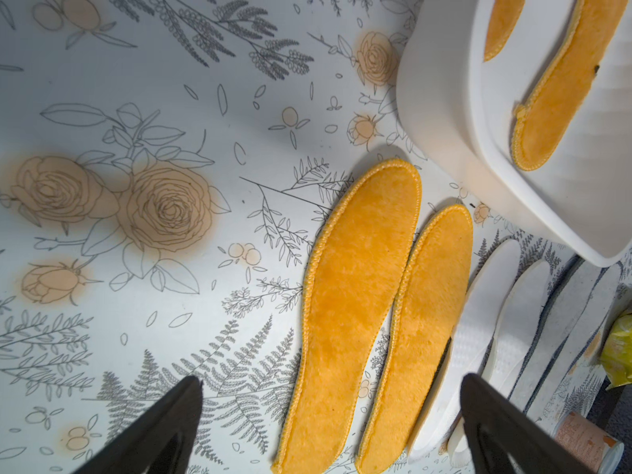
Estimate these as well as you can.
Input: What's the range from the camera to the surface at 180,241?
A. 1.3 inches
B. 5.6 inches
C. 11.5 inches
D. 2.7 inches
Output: B.
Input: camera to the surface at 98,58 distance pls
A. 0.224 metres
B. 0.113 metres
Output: B.
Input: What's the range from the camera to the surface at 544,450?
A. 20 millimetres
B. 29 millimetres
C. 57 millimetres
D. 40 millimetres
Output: C.
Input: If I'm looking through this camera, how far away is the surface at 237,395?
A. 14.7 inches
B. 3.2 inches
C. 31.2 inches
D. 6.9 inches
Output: D.
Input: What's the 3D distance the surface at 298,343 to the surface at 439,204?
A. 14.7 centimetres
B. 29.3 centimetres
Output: A.
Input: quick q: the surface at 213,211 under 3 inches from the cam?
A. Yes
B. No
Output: B.
